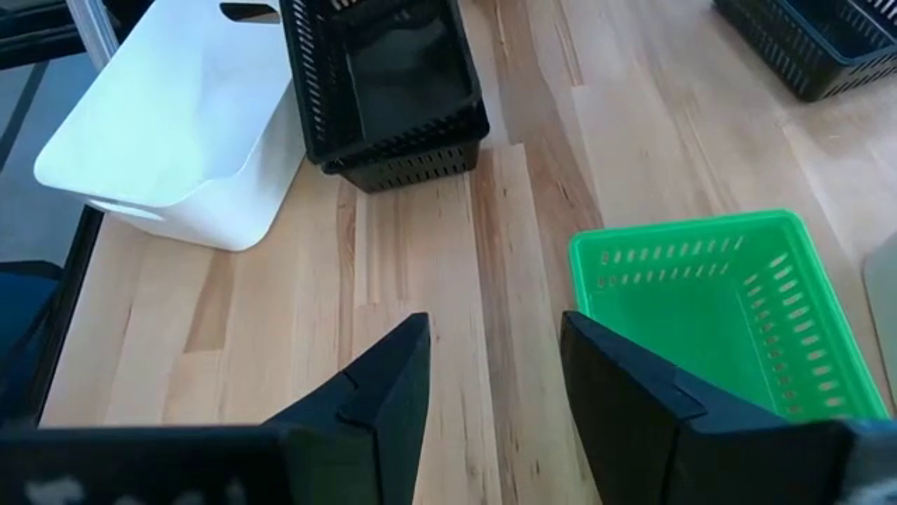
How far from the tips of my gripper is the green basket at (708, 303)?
21.8 centimeters away.
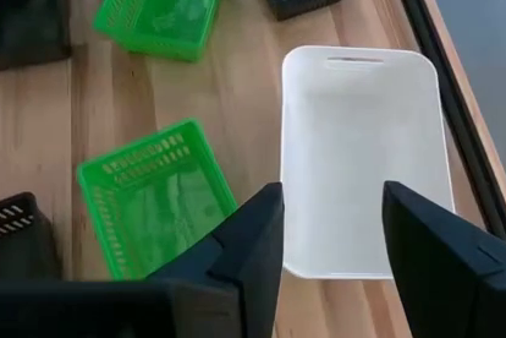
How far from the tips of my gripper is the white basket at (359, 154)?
32.1 centimeters away.
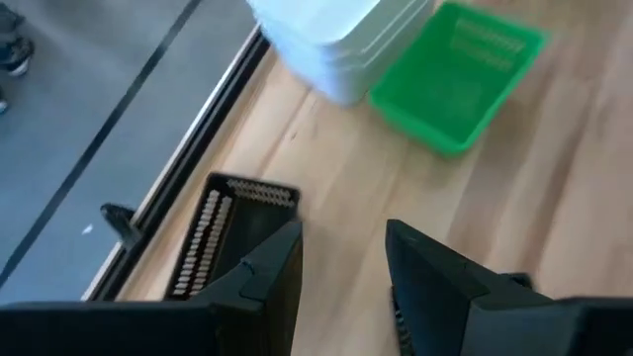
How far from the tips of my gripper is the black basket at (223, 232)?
30.2 centimeters away.
